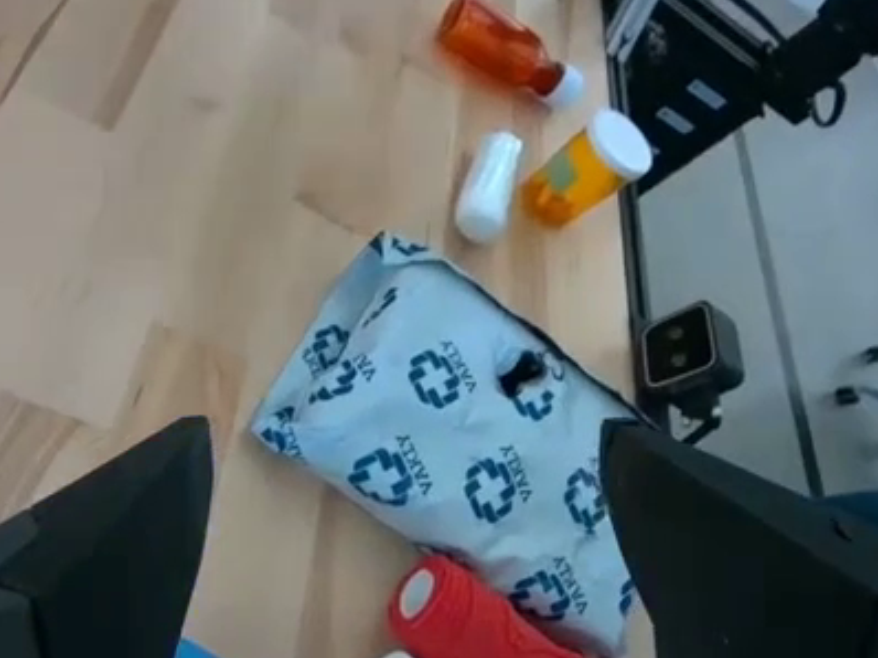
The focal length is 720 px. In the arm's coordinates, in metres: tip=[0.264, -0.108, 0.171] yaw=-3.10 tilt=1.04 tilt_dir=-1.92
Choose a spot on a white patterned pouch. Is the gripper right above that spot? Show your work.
White patterned pouch: pixel (448, 433)
Going straight down, the gripper lands at: (87, 632)
Error right in the image ≈ 0.122 m
Error up in the image ≈ 0.083 m
Image right, in the arm's axes = (cos(yaw), sin(yaw)) = (cos(-3.10), sin(-3.10)) = (-0.999, -0.042)
Image up, in the arm's axes = (-sin(yaw), cos(yaw)) = (0.042, -0.999)
Move = error right * image right + error up * image up = 0.122 * (-0.999, -0.042) + 0.083 * (0.042, -0.999) = (-0.118, -0.088) m
Goal = tip + move = (0.264, -0.108) + (-0.118, -0.088) = (0.146, -0.196) m
Distance to move = sqrt((-0.118)^2 + (-0.088)^2) = 0.147 m
Lined up (within 0.02 m)? 0.147 >= 0.02, so no
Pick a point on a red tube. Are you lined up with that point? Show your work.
Red tube: pixel (493, 632)
Going straight down, the gripper lands at: (87, 632)
Error right in the image ≈ 0.138 m
Error up in the image ≈ 0.006 m
Image right, in the arm's axes = (cos(yaw), sin(yaw)) = (cos(-3.10), sin(-3.10)) = (-0.999, -0.042)
Image up, in the arm's axes = (-sin(yaw), cos(yaw)) = (0.042, -0.999)
Move = error right * image right + error up * image up = 0.138 * (-0.999, -0.042) + 0.006 * (0.042, -0.999) = (-0.138, -0.012) m
Goal = tip + move = (0.264, -0.108) + (-0.138, -0.012) = (0.126, -0.120) m
Distance to move = sqrt((-0.138)^2 + (-0.012)^2) = 0.139 m
Lined up (within 0.02 m)? 0.139 >= 0.02, so no
